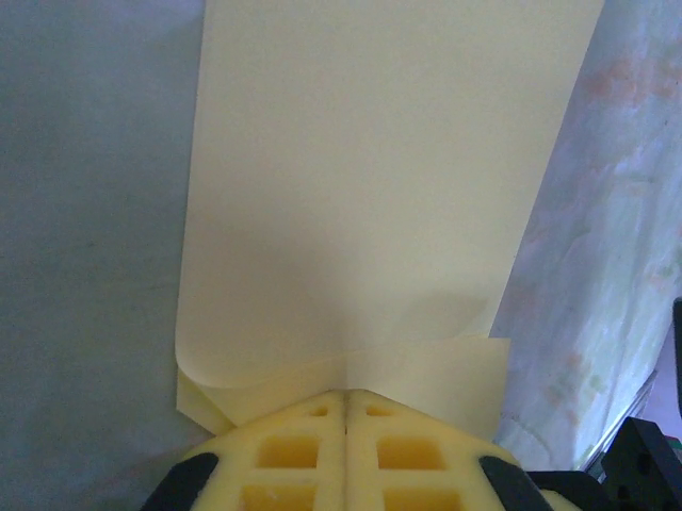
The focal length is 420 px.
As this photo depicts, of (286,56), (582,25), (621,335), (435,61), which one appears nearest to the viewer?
(286,56)

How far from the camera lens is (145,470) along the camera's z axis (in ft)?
0.213

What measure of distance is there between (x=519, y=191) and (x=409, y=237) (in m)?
0.051

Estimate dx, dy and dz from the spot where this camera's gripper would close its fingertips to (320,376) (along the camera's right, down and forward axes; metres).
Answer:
(-0.005, -0.005, -0.009)

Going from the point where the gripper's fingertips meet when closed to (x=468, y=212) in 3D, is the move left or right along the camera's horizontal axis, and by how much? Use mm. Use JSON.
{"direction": "right", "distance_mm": 32}

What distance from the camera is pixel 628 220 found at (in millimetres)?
219

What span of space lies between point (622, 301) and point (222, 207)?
293 mm

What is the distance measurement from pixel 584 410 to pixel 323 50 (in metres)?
0.318

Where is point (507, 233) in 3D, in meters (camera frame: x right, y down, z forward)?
(0.051, -0.007, 0.127)

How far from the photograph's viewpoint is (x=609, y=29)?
0.134 metres

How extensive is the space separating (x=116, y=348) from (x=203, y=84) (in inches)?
1.46

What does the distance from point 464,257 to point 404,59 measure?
0.183 ft

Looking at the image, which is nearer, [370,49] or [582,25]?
[370,49]

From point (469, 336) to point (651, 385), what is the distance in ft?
1.879

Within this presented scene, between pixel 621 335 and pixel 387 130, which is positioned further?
pixel 621 335

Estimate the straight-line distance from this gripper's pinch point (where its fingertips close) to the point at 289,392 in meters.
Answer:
0.018

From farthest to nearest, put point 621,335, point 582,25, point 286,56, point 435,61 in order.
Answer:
point 621,335
point 582,25
point 435,61
point 286,56

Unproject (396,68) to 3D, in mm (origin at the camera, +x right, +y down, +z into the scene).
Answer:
(10, -34, 76)

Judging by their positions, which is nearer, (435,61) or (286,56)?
(286,56)

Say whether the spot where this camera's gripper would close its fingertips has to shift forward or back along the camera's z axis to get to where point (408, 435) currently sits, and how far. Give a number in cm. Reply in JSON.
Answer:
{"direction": "back", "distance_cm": 2.4}

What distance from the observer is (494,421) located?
169 millimetres

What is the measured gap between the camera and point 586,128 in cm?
14.5

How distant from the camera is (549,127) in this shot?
125 millimetres

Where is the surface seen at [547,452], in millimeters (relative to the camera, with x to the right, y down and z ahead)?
(124, 119, 250)

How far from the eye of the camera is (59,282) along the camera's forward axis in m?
0.049

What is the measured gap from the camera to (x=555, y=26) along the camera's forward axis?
0.363ft

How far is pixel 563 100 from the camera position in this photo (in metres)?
0.126
